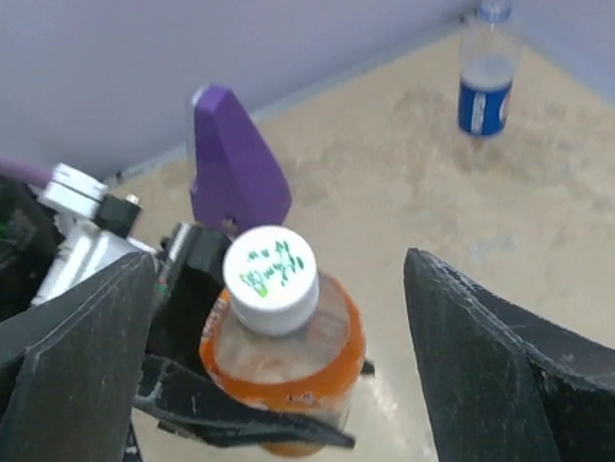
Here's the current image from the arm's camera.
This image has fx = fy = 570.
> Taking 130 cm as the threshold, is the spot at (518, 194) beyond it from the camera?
no
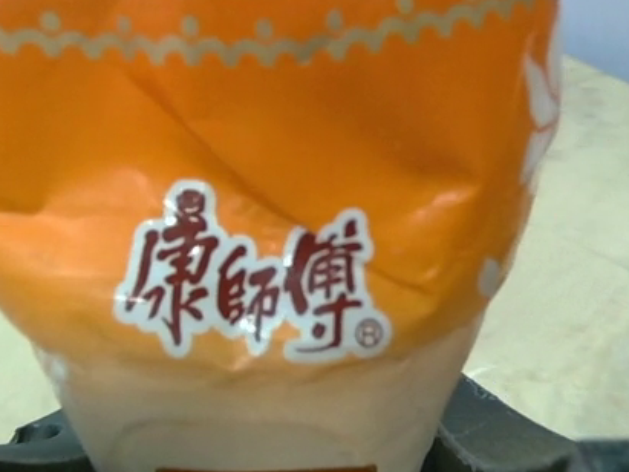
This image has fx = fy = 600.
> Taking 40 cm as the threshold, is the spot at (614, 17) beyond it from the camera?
yes
